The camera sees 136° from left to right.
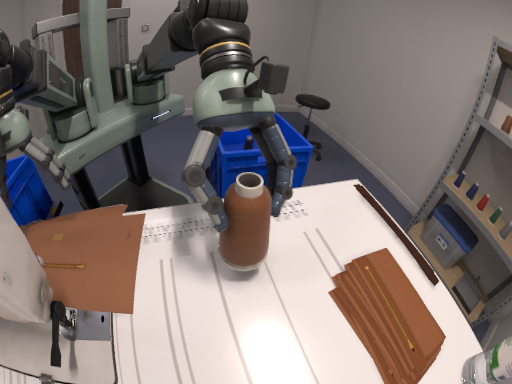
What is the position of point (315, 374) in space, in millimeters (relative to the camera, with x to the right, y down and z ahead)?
(70, 215, 184)

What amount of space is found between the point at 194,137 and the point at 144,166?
114.2 centimetres

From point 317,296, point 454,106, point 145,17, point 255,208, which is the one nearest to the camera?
point 255,208

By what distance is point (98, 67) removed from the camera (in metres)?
0.534

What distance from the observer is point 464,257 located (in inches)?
41.28

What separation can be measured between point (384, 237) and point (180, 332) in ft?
1.246

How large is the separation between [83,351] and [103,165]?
1981 millimetres

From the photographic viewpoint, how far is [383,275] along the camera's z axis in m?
0.288

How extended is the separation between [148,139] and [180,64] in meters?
1.006

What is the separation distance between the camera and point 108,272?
0.250 meters

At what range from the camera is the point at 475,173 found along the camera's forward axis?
95.0 centimetres

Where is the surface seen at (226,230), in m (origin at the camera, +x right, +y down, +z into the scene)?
(-0.031, 0.041, 0.224)

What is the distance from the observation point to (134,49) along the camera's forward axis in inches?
72.58

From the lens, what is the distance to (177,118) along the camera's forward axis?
8.330 ft

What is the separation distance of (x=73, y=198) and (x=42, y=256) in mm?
1530

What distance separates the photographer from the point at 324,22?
6.840 feet

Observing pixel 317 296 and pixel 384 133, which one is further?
pixel 384 133

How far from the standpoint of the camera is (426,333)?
203 millimetres

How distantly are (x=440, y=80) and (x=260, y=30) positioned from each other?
6.892 ft

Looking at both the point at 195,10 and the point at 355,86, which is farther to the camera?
the point at 355,86

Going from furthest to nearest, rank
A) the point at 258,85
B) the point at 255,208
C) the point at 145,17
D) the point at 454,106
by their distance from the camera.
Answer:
the point at 145,17
the point at 454,106
the point at 255,208
the point at 258,85

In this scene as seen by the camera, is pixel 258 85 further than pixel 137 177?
No

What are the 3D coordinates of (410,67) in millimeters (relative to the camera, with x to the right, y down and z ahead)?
(1302, -1049, 1278)
